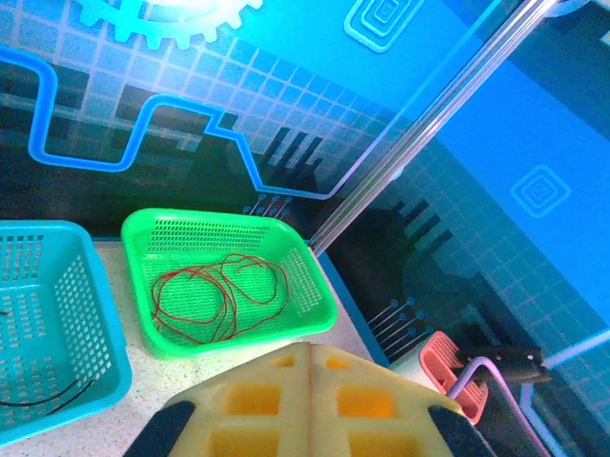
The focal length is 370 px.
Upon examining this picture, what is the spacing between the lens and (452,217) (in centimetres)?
77.4

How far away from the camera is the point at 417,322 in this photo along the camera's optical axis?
2.703ft

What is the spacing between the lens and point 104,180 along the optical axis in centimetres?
57.1

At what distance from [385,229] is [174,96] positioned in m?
0.563

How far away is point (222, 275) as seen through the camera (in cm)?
73.2

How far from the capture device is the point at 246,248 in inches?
31.69

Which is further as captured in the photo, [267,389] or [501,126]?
[501,126]

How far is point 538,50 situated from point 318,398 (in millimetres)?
808

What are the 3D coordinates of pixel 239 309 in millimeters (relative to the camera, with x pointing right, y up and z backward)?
(-124, -155, -703)

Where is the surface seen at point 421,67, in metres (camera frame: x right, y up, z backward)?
(0.217, 0.299, -0.684)

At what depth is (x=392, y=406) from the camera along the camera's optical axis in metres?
0.067

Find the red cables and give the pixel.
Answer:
(224,287)

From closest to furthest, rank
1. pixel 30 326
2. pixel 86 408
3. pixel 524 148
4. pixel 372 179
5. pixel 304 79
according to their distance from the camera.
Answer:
pixel 86 408 < pixel 30 326 < pixel 304 79 < pixel 524 148 < pixel 372 179

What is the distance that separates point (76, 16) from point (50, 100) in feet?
0.360

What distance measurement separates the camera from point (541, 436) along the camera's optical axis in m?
0.639

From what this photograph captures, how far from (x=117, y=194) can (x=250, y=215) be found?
0.284 m

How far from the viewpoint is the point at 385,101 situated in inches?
28.21

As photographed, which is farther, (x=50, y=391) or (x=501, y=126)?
(x=501, y=126)
